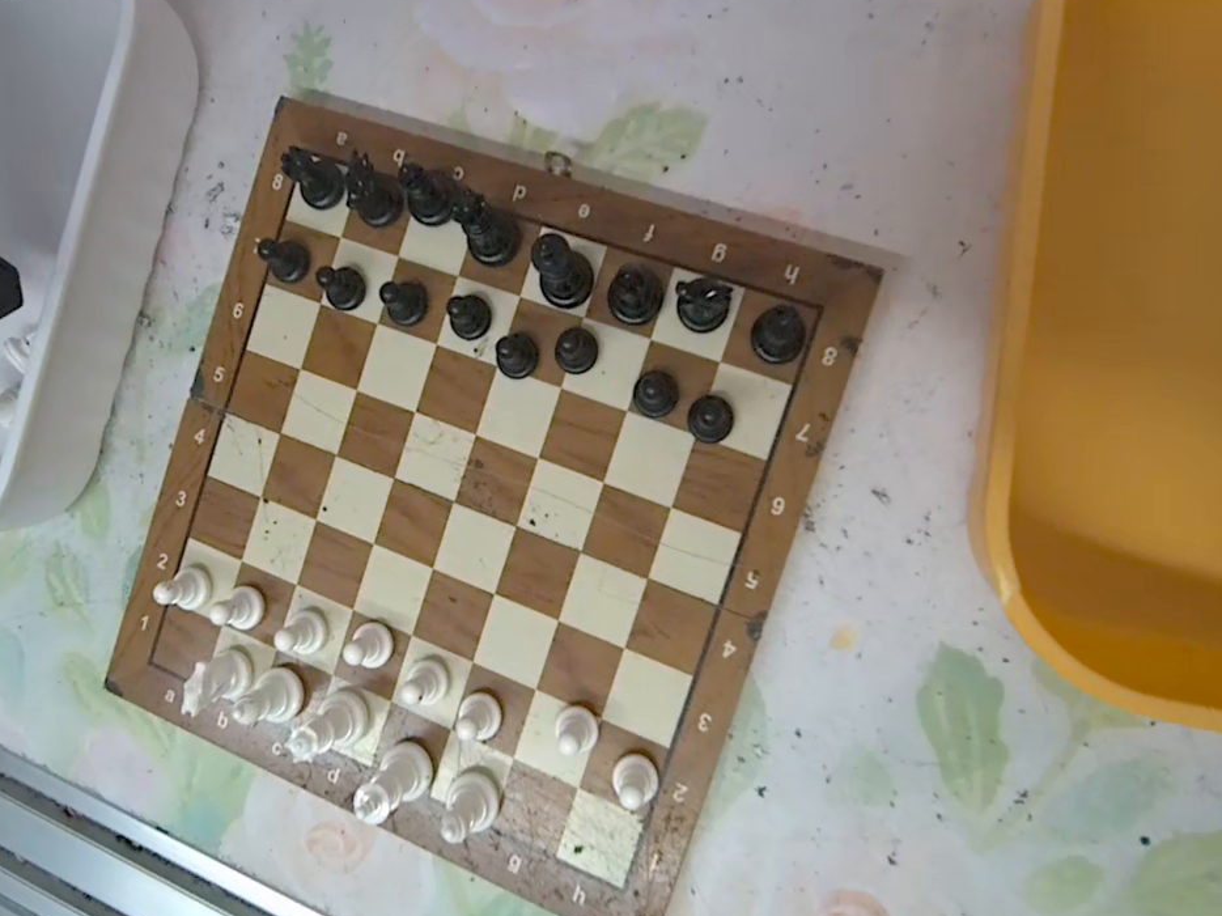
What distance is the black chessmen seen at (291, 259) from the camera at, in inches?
13.4 inches
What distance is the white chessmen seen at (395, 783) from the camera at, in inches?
12.2 inches
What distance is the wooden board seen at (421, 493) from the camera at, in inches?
13.2 inches
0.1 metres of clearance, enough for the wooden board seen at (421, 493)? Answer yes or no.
no
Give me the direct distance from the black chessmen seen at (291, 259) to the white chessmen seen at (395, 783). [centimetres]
18.7 centimetres
